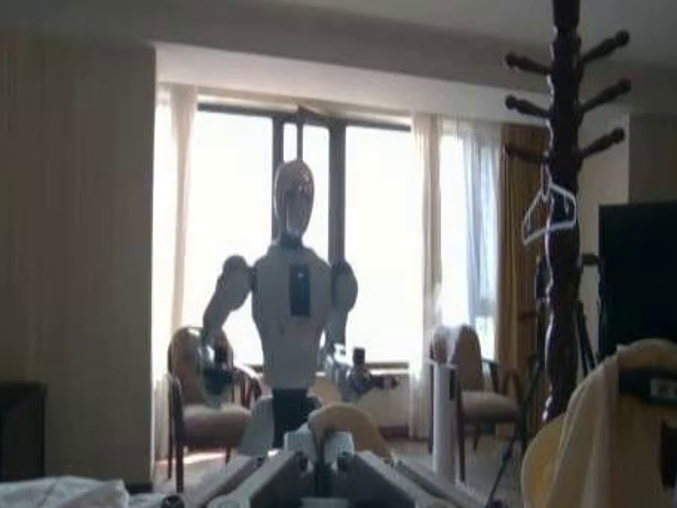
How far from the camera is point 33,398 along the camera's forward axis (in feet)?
8.271

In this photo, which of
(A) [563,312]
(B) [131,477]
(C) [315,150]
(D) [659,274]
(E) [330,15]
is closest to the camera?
(A) [563,312]

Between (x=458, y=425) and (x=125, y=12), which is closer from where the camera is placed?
(x=125, y=12)

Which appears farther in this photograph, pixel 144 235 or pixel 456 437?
pixel 456 437

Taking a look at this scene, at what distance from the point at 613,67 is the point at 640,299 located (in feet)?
4.707

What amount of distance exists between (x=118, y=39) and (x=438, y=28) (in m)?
2.260

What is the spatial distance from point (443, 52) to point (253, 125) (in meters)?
1.806

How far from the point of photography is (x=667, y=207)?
13.344 ft

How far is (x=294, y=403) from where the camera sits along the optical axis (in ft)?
5.685

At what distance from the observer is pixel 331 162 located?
4.853m

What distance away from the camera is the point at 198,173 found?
4331mm

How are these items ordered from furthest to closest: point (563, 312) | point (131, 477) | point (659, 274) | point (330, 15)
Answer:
point (659, 274), point (330, 15), point (131, 477), point (563, 312)

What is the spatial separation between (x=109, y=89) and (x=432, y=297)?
317.8 centimetres

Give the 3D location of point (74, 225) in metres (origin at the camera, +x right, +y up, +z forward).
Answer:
(-1.699, 0.142, 2.974)

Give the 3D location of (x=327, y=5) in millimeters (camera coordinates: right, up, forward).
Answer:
(-82, 1249, 3307)

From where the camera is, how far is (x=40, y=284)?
2.857 m

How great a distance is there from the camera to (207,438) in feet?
10.038

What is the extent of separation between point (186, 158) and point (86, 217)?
127.1 centimetres

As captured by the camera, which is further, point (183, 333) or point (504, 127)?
point (504, 127)

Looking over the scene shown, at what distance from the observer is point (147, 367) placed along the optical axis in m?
3.039

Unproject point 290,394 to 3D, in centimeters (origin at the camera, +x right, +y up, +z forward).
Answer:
(-17.6, -38.2, 172.9)

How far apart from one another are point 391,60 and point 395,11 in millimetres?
273

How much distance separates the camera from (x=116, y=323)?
3.007 meters
